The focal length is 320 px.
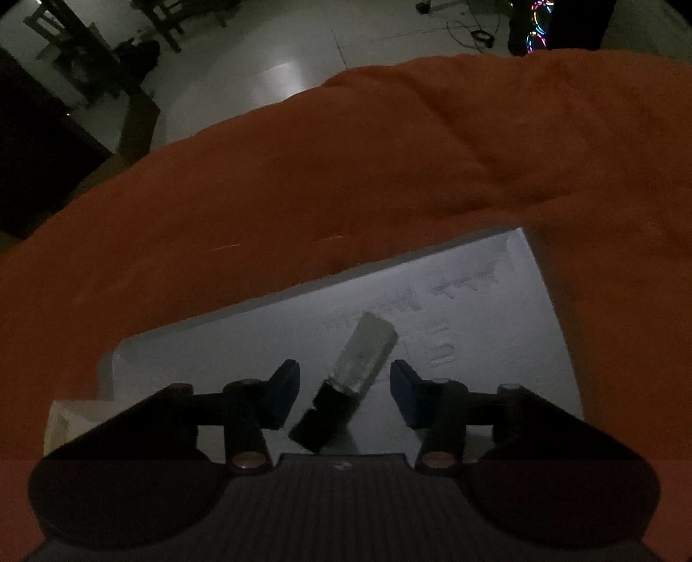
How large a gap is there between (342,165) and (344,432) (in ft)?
0.625

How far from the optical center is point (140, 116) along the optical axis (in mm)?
949

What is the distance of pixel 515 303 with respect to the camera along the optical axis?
0.172 metres

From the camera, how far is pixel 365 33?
3.313 ft

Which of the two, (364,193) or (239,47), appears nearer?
(364,193)

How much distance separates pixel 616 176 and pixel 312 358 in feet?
0.940

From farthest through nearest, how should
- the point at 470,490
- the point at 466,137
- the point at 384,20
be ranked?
1. the point at 384,20
2. the point at 466,137
3. the point at 470,490

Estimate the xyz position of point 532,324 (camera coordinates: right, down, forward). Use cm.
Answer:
(10.6, 1.7, 16.8)

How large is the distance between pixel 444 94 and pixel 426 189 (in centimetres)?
10.3

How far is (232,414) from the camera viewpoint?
7.7cm

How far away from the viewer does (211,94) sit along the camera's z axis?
1070 millimetres

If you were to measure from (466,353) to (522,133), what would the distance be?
184mm

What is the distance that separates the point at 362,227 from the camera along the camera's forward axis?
0.728 feet

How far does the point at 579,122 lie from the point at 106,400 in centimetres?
49.9

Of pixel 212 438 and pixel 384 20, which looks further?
pixel 384 20

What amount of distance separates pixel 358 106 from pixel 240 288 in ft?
0.594

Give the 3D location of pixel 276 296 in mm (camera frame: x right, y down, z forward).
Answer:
(-50, 1, 214)

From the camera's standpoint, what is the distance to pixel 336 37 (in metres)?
1.037

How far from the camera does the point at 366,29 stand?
3.345ft

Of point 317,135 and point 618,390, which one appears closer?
point 618,390

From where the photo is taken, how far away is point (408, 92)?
0.782 feet

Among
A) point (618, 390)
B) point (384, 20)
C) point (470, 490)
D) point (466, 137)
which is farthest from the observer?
point (384, 20)

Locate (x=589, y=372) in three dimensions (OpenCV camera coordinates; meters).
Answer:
(0.158, 0.051, 0.167)
